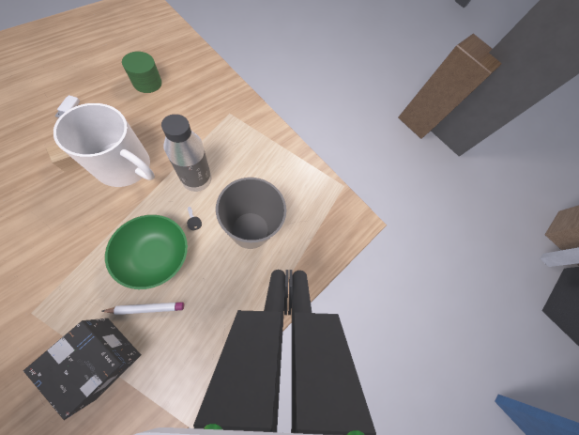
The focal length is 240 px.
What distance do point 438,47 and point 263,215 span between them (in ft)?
8.239

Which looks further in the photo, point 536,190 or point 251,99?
point 536,190

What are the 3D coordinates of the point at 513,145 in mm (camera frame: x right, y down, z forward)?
(1627, -525, 1773)

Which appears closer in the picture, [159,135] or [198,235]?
[198,235]

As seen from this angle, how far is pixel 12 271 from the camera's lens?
0.996 ft

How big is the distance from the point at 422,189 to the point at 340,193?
1301mm

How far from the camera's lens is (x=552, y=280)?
1431 mm

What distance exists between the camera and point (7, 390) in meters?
0.265

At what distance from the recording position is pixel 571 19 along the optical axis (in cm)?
99.4

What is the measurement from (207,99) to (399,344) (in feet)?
4.222

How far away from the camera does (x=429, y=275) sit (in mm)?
1305

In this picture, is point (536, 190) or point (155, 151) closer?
point (155, 151)

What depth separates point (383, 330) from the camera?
116.4 cm

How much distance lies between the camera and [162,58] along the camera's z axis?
18.19 inches

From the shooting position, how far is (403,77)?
71.61 inches

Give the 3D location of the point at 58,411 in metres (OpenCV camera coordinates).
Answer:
(-0.225, 0.189, 0.226)

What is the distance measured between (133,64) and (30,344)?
0.427 m

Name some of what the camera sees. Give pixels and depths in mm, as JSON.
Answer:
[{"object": "mug", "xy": [99, 136], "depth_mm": 359}, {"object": "bowl", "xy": [145, 252], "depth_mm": 335}, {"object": "box", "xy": [82, 365], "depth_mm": 241}, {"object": "key", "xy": [193, 221], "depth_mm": 363}, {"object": "cup", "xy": [251, 211], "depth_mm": 377}, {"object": "bottle", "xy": [186, 153], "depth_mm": 296}]
